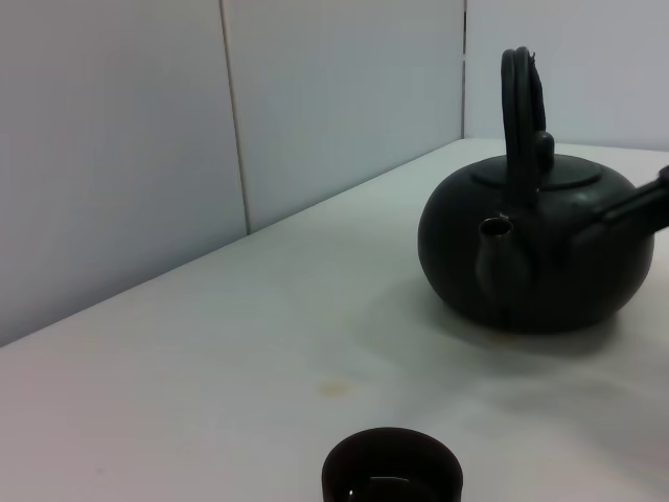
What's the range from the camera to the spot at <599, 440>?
roughly 286mm
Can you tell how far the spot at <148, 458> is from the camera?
roughly 298mm
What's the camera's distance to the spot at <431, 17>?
roughly 718mm
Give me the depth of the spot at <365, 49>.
roughly 640mm
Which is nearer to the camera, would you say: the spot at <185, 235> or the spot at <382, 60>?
the spot at <185, 235>
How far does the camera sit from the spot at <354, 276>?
roughly 466mm
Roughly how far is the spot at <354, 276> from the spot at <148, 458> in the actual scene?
roughly 212mm
